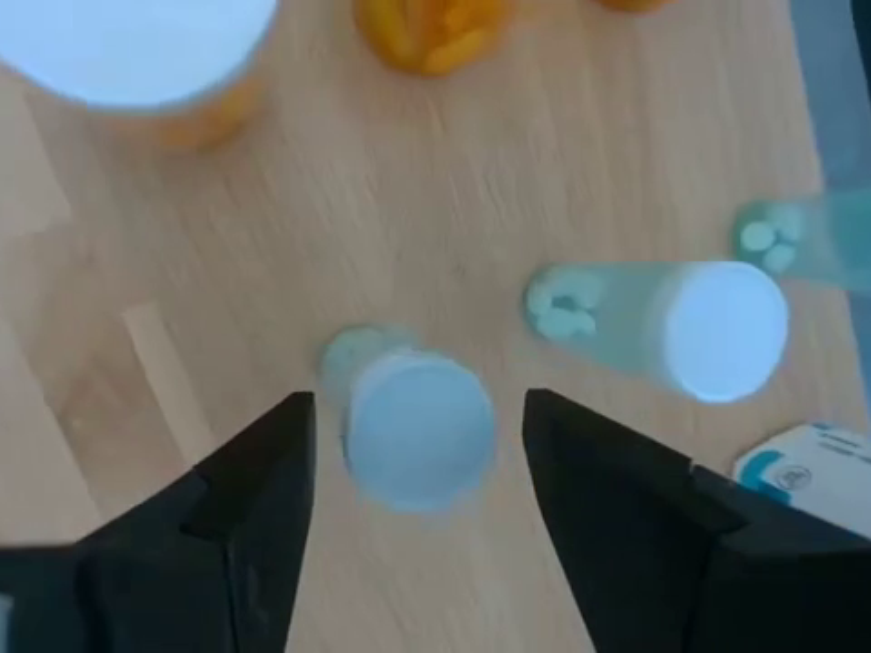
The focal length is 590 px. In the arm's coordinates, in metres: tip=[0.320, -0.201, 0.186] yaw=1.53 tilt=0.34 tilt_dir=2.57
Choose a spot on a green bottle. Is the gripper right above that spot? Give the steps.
Green bottle: at (414, 427)
Spot straight below the gripper: (420, 426)
Offset right in the picture ~ -0.003 m
Offset up in the picture ~ 0.002 m
Picture right, in the arm's axes = (cos(yaw), sin(yaw)) = (cos(1.53), sin(1.53)) = (0.041, 0.999)
Picture up, in the arm's axes = (-sin(yaw), cos(yaw)) = (-0.999, 0.041)
Move = offset right * picture right + offset up * picture up = -0.003 * (0.041, 0.999) + 0.002 * (-0.999, 0.041) = (-0.002, -0.003) m
New position = tip + move = (0.320, -0.201) + (-0.002, -0.003) = (0.318, -0.204) m
Length of the move = sqrt((-0.002)**2 + (-0.003)**2) = 0.004 m
Lined up (within 0.02 m)? 0.004 < 0.02, so yes
